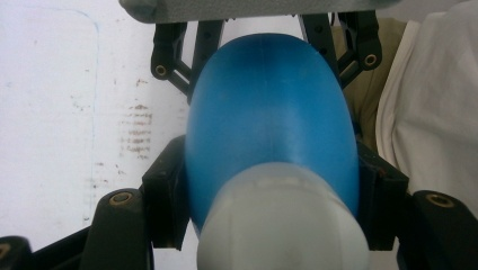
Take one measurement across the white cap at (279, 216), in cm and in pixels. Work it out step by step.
Physical span: about 3.1 cm
Edges: (207, 216), (352, 216)
Span in the image = 352 - 207 = 145 px
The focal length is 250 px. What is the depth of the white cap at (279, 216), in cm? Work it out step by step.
Depth = focal length * physical span / span in the image = 250 * 3.1 / 145 = 5.3 cm
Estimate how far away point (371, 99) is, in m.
0.446
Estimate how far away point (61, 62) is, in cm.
31.8
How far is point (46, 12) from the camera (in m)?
0.313
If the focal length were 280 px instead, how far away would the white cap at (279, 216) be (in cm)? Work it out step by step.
Depth = focal length * physical span / span in the image = 280 * 3.1 / 145 = 6.0 cm
